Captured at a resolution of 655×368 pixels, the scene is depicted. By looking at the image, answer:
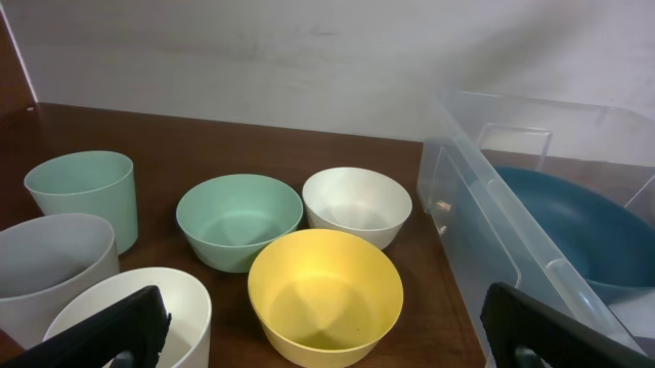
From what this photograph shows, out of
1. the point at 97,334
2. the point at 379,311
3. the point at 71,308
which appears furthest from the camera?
the point at 379,311

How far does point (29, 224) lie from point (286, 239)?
179mm

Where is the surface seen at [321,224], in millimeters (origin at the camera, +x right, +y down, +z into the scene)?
(-7, 39, 326)

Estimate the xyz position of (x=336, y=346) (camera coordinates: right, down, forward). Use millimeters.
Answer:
(6, 124, 255)

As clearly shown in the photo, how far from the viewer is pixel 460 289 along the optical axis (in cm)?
32.2

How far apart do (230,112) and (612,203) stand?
57.5 centimetres

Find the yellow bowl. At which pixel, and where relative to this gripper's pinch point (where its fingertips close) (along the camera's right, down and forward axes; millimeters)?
(325, 291), offset (-2, 62, 201)

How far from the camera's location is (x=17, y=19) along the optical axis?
545 mm

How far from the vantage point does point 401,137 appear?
62.2cm

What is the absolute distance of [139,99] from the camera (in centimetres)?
60.3

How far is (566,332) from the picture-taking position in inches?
2.56

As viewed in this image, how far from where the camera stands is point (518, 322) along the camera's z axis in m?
0.079

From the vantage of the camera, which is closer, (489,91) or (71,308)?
(71,308)

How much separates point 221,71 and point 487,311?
1.898ft

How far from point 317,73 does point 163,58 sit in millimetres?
266

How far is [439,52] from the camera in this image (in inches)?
21.40

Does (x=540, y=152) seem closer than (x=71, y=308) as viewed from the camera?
No

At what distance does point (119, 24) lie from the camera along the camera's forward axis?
21.23 inches
